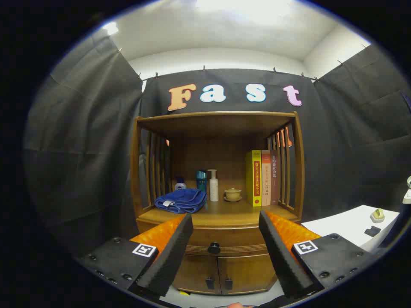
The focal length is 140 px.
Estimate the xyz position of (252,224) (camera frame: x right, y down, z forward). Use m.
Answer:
(0.140, 0.253, 0.364)

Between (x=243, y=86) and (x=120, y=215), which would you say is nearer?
(x=120, y=215)

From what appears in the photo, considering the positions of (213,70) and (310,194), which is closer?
(310,194)

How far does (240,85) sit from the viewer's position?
1.123m

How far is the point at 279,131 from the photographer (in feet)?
1.797

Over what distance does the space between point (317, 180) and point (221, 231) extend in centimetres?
103.7

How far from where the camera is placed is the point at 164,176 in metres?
0.694

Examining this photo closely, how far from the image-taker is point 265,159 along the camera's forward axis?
22.20 inches

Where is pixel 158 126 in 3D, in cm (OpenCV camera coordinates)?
(-19.2, -13.1, 54.4)

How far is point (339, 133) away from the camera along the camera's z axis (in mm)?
835

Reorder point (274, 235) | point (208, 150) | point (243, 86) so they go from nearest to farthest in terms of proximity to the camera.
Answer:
point (274, 235) → point (208, 150) → point (243, 86)

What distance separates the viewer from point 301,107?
0.999 meters

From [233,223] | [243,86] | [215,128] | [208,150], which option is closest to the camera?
[233,223]

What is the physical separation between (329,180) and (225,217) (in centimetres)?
109.0

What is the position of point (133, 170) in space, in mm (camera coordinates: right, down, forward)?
(-252, 62, 442)

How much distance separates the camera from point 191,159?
0.791m

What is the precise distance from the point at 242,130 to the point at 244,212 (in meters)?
0.406

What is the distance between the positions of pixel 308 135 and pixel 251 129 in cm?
76.4

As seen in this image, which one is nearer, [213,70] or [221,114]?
[221,114]

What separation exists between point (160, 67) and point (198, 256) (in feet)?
6.537

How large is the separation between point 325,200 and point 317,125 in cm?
80.0

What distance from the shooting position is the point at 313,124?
95.7 cm

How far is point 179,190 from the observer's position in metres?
0.614
